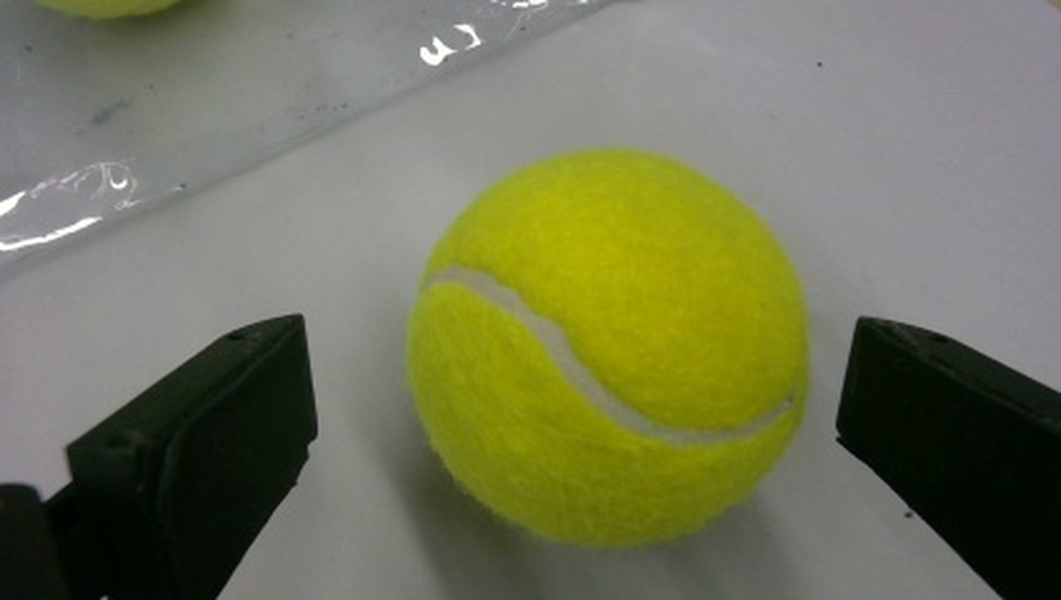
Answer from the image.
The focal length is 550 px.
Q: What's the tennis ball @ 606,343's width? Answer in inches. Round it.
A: 2 in
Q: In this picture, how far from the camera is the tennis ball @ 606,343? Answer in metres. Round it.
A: 0.07 m
